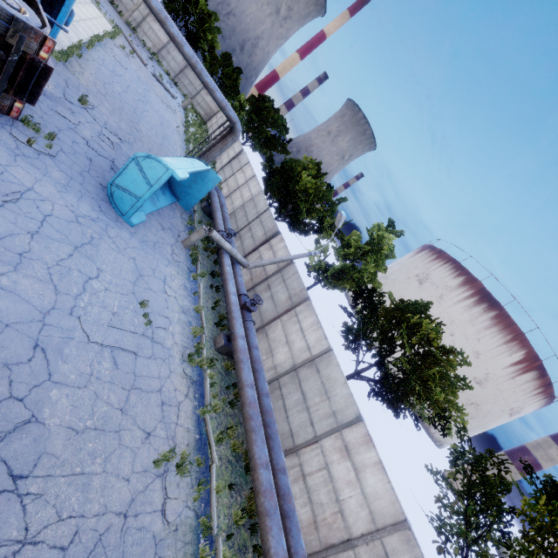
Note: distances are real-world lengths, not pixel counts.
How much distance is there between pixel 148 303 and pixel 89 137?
8.13 m

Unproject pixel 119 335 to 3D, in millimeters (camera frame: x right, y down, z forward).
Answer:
(-4362, 1542, 7648)

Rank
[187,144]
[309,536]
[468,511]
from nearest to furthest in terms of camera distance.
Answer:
[309,536]
[468,511]
[187,144]

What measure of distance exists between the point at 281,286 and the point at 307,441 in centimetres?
759

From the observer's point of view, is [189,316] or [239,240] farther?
[239,240]

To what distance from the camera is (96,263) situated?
27.5ft

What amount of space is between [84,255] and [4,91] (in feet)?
16.9

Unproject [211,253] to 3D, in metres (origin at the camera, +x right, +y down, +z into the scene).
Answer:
(-3.92, -1.49, 16.20)

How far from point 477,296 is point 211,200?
240 feet

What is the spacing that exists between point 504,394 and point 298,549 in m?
82.7

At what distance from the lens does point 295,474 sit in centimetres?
1007

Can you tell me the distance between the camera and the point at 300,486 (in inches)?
385

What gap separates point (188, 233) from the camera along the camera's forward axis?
587 inches

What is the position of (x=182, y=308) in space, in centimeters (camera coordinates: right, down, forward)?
(-376, 114, 1089)

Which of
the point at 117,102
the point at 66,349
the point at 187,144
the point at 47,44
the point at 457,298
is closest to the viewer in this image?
the point at 66,349

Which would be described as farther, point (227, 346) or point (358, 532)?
point (227, 346)

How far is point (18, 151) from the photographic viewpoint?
8195 mm

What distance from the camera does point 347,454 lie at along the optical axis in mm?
9531

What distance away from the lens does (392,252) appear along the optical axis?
20.9m

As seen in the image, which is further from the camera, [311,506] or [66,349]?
[311,506]

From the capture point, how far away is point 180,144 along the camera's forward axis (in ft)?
77.0

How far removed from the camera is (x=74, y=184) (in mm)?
9477

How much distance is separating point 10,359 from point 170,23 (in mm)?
16187
